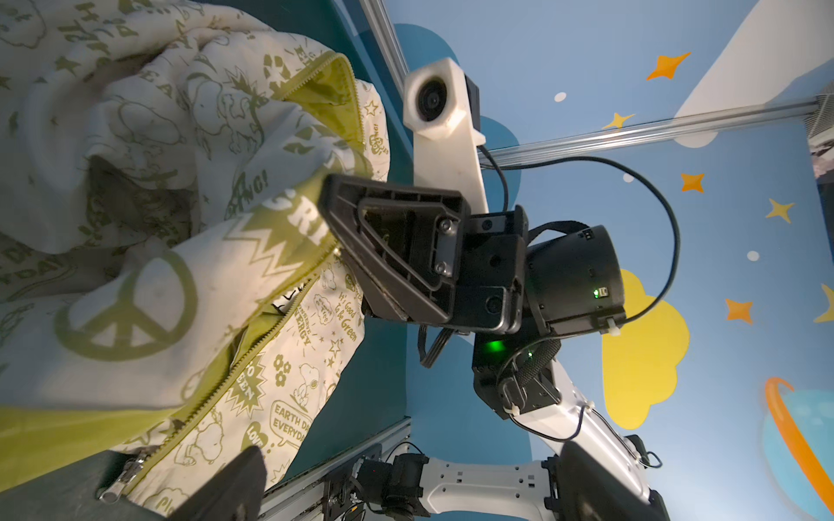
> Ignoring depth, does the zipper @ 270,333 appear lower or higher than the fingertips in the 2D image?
Higher.
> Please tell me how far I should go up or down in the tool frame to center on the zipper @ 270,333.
9.4 cm down.
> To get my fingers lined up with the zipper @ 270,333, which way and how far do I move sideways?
14.5 cm left.
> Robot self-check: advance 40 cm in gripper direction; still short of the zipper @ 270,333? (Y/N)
N.
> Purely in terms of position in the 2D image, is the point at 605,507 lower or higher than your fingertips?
Lower.
